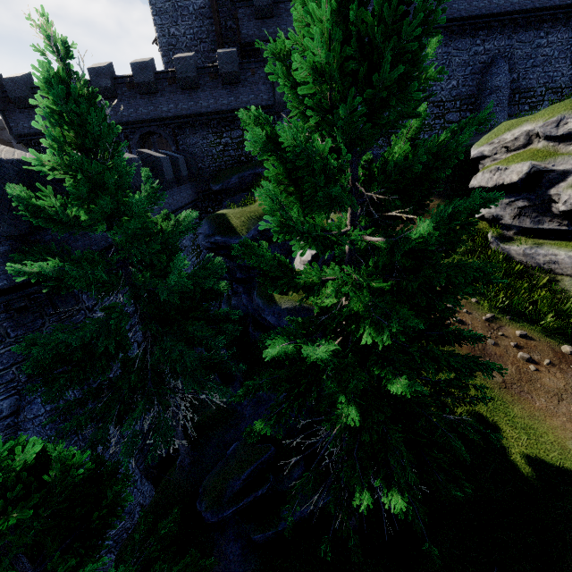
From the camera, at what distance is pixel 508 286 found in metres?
11.6

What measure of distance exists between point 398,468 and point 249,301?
1269cm

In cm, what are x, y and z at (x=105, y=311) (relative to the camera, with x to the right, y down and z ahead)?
(-476, 67, 757)

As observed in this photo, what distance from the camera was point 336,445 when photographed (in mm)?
6148

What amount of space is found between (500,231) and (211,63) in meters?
25.6

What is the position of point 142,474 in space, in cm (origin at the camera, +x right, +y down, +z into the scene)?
(-645, 846, 1286)

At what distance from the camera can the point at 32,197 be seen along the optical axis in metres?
6.51

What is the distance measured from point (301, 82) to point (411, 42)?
1313mm

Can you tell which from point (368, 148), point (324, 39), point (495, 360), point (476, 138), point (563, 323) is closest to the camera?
point (324, 39)

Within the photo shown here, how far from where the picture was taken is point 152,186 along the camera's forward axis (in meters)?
7.96

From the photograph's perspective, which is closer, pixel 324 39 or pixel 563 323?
pixel 324 39

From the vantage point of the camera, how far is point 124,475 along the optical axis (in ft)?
16.9

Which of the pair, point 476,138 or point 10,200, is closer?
point 10,200

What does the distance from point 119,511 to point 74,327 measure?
14.0 ft

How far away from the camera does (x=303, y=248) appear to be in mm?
4320

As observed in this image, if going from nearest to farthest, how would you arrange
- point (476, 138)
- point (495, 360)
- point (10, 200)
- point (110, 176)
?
point (110, 176) < point (10, 200) < point (495, 360) < point (476, 138)

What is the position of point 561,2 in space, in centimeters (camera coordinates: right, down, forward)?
(2070, -2130, 2147)

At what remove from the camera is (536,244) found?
11.7 meters

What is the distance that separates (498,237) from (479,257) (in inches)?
44.7

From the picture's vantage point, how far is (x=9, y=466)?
3777 millimetres

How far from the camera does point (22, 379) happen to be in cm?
890

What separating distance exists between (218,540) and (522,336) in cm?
1180

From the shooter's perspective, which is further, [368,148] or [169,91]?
[169,91]
